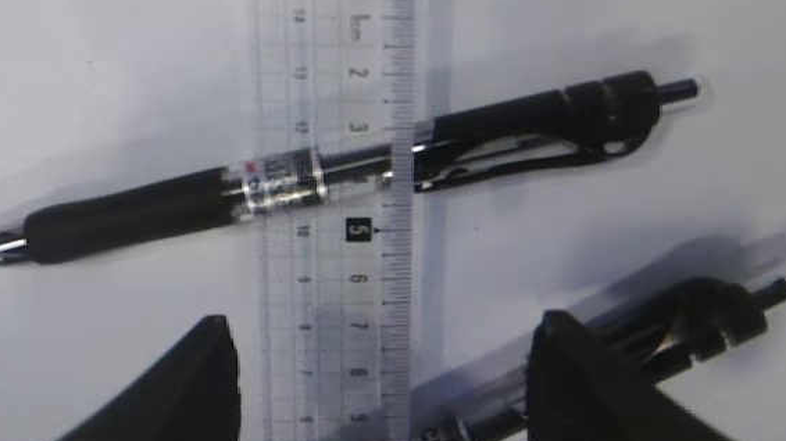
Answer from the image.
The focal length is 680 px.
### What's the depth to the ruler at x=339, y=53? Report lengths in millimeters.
135 millimetres

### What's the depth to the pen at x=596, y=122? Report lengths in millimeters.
132 millimetres

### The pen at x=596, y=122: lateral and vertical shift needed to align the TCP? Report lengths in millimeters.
right by 42 millimetres and up by 31 millimetres

